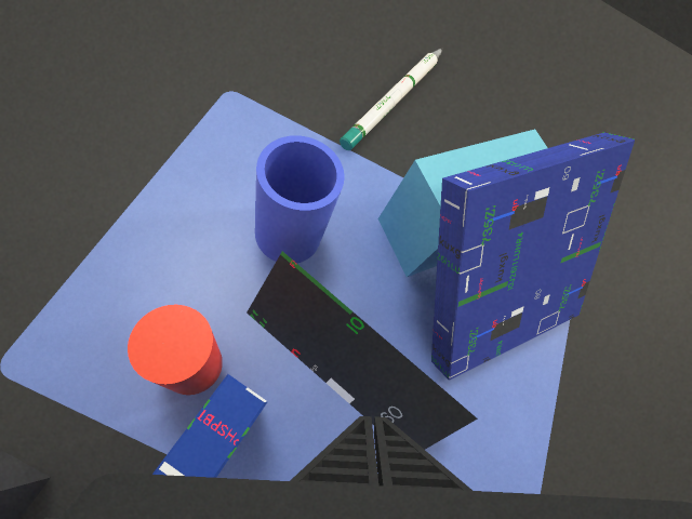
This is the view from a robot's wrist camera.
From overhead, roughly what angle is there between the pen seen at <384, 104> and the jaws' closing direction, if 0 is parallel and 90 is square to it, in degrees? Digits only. 57
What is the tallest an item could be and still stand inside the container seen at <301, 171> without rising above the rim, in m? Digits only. 0.060
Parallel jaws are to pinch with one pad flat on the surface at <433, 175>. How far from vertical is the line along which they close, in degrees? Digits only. 0
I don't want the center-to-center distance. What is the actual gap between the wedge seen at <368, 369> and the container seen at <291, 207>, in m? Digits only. 0.012
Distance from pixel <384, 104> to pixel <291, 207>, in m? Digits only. 0.145
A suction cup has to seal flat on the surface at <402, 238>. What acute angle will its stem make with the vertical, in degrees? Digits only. 90
